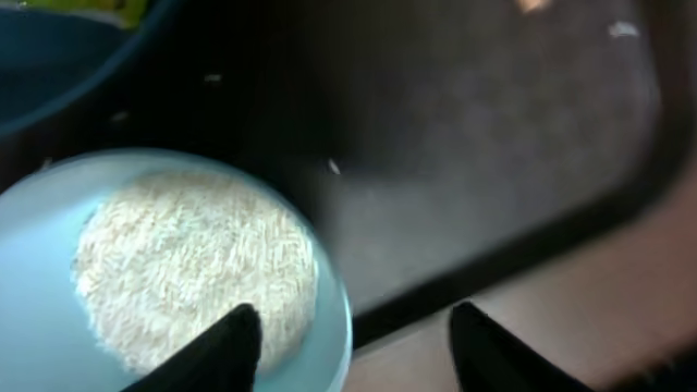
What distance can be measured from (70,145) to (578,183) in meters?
0.206

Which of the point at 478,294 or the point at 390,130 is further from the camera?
the point at 478,294

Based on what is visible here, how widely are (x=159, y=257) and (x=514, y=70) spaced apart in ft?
0.521

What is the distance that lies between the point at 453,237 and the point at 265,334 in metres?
0.092

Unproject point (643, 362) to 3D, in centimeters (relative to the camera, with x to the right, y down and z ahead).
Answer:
(15.6, 8.8, 18.7)

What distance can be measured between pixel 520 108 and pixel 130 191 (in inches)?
6.11

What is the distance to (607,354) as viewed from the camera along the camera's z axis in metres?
0.183

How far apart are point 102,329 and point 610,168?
22.4 centimetres

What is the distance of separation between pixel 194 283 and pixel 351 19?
12.0 cm

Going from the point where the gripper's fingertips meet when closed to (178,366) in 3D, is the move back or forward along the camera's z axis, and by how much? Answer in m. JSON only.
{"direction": "back", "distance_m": 0.034}

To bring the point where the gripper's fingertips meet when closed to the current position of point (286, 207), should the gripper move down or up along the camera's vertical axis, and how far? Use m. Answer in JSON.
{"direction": "up", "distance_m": 0.029}

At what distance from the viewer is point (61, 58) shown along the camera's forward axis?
120 millimetres

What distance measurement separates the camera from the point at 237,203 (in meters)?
0.138

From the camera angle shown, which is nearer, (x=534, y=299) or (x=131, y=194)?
(x=131, y=194)

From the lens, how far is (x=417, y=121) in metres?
0.140

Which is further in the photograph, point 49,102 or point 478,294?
point 478,294

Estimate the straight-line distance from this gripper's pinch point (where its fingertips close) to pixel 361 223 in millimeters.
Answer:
59

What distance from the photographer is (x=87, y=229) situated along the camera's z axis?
0.134 metres

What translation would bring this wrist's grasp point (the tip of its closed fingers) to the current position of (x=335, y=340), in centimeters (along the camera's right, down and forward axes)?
(-0.5, 2.5, 4.9)

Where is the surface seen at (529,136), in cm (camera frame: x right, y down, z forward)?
(7.3, -2.5, 14.5)

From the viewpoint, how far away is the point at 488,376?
0.067m

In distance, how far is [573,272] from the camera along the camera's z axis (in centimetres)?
16.7

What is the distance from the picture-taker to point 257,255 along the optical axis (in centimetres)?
14.3

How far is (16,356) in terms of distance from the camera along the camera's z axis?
0.414ft

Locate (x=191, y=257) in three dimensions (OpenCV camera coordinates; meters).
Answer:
(-0.065, 0.025, 0.142)
